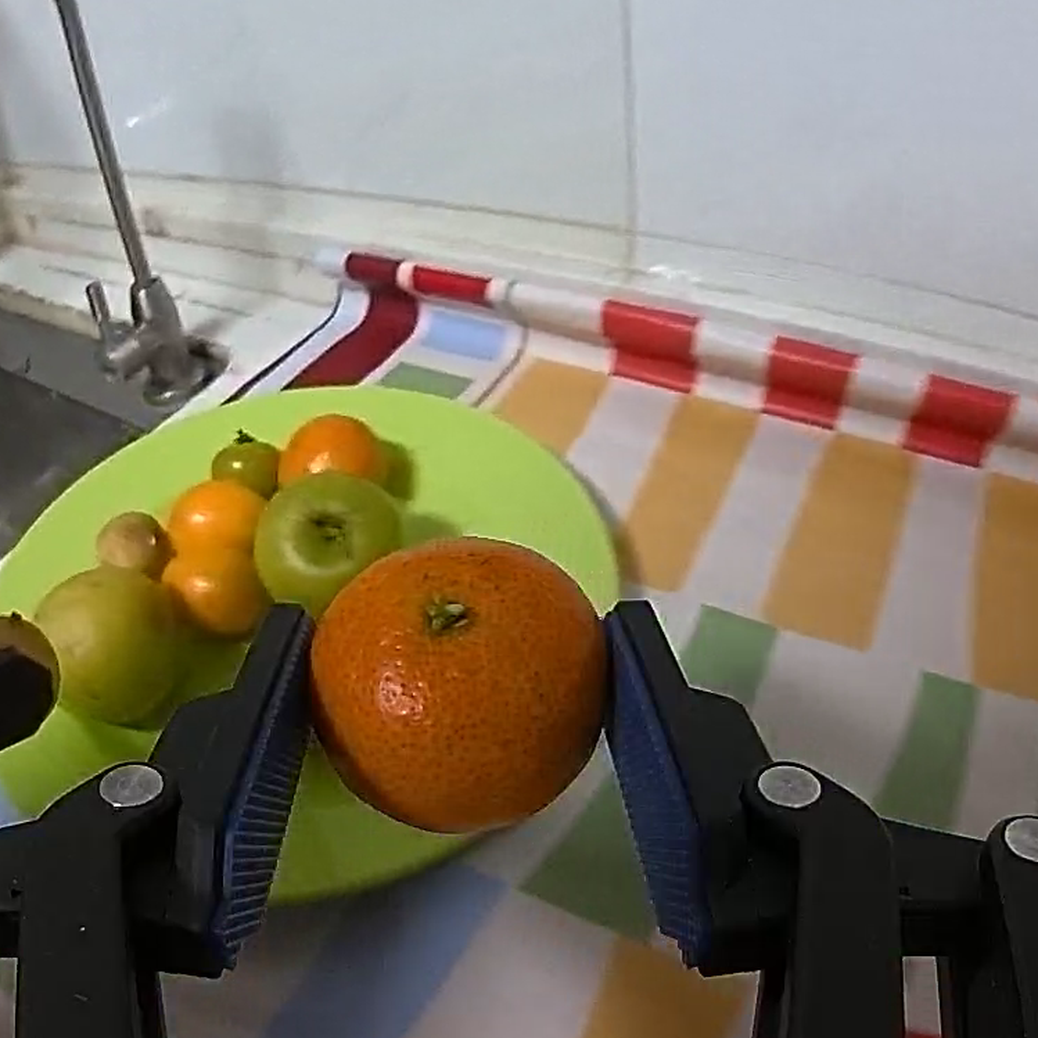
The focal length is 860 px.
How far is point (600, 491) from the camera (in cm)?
32.3
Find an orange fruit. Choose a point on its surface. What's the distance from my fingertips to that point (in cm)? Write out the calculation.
Where the fingertips would meet: pixel (464, 629), depth ~ 12.9 cm
Orange fruit: pixel (463, 656), depth ~ 10.2 cm
Forward = object depth - fingertip depth = 10.2 - 12.9 = -2.7 cm
Right of the fingertips ~ 0.0 cm
Down from the fingertips ~ -0.4 cm
Straight-line distance = sqrt(forward**2 + right**2 + down**2) = sqrt((-2.7)**2 + 0.0**2 + (-0.4)**2) = 2.7 cm
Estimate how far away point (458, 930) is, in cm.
19.0
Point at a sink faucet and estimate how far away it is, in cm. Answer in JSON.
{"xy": [148, 349], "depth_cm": 41.6}
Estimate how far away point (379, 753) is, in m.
0.101
